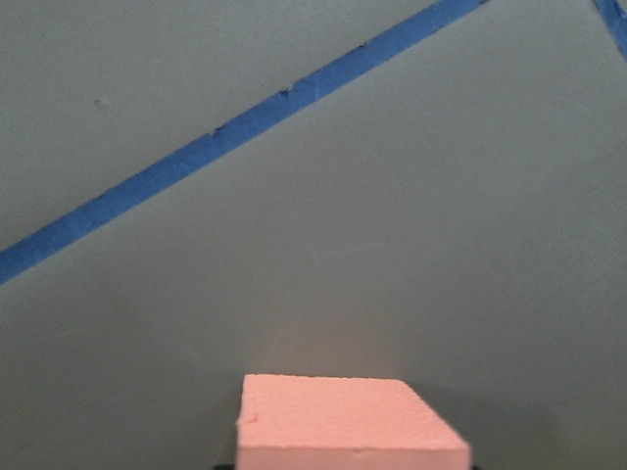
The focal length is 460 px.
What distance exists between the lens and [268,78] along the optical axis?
169 millimetres

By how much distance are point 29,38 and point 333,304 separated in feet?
0.471

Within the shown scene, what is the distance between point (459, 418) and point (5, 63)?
0.691ft

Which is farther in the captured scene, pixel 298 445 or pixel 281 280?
pixel 281 280

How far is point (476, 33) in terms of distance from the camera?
17.9 cm

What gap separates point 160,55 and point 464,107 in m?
0.116

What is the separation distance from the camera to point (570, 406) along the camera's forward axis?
0.181 m

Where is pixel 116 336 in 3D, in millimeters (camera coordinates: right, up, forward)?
(-70, -35, 161)

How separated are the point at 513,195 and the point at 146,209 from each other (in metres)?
0.140

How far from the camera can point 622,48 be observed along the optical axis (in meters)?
0.185

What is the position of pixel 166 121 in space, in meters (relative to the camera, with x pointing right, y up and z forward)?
(-0.053, 0.042, 0.164)

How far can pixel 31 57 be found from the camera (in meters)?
0.159

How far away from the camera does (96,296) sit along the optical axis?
160 mm

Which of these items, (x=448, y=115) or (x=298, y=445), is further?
(x=448, y=115)

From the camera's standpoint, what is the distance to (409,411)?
0.142 metres

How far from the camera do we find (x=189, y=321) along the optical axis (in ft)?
0.538

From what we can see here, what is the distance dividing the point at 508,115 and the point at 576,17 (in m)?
0.051

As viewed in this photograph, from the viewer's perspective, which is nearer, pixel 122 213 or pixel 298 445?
pixel 298 445

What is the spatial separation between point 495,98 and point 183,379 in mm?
160

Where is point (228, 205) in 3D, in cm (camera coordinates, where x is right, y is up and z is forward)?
(-3.1, 1.2, 16.6)

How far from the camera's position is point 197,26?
0.166m
